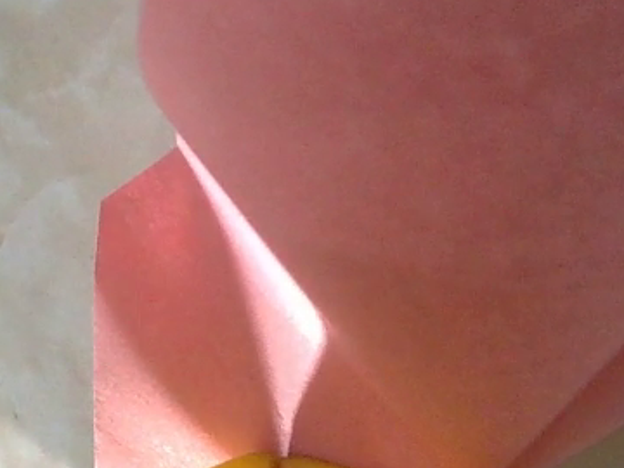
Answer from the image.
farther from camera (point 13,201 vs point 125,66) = Point 13,201.
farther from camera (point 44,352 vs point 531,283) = Point 44,352.
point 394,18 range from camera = 6.4 centimeters.
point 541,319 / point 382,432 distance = 2.5 centimeters.
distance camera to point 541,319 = 6.4 centimeters.
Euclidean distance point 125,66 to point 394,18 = 4.3 centimeters.
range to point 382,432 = 7.9 centimeters.
